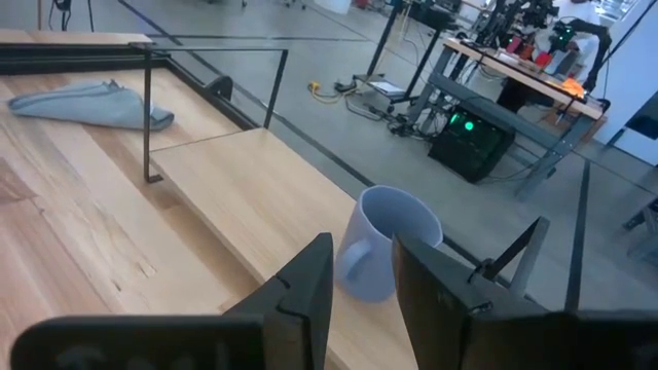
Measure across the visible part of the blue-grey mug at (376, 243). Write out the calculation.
True size ≈ 12.4 cm
Opposite edges: (338, 284), (418, 199)
Size in pixels = √((418 − 338)² + (284 − 199)²) = 117 px
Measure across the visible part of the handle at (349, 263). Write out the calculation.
True size ≈ 4.2 cm
Opposite edges: (340, 279), (363, 240)
Size in pixels = √((363 − 340)² + (279 − 240)²) = 45 px
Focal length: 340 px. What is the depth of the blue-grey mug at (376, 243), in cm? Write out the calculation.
Distance from the camera = focal length × true size / size in pixels = 340 × 12.4 / 117 = 36.0 cm
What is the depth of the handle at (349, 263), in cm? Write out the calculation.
Distance from the camera = focal length × true size / size in pixels = 340 × 4.2 / 45 = 31.7 cm
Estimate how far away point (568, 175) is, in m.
3.593
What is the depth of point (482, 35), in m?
2.841
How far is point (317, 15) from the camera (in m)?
5.436
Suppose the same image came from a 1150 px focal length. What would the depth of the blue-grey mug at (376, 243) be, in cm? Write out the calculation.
Distance from the camera = focal length × true size / size in pixels = 1150 × 12.4 / 117 = 121.9 cm
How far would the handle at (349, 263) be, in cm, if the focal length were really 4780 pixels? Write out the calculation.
Distance from the camera = focal length × true size / size in pixels = 4780 × 4.2 / 45 = 446.1 cm
